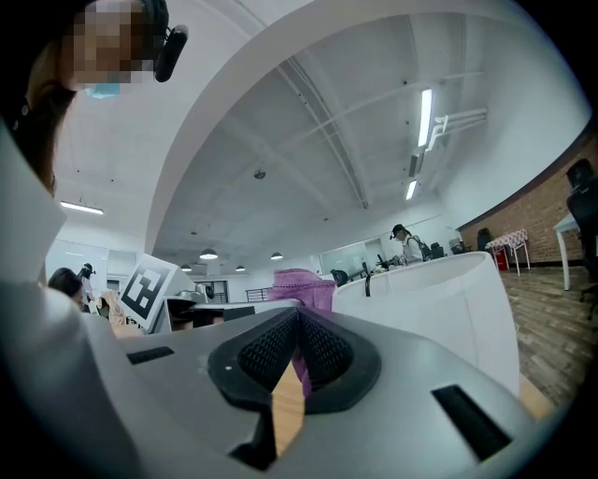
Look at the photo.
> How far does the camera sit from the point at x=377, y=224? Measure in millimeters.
Looks like 5255mm.
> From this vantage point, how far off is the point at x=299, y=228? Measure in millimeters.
Depth: 6435mm.
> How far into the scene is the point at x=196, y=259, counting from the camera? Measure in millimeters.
5766mm or so.
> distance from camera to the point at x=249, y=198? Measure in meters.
It's roughly 3.933m from the lens.
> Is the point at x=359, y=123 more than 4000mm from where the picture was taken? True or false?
False
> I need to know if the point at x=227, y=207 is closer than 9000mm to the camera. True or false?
True
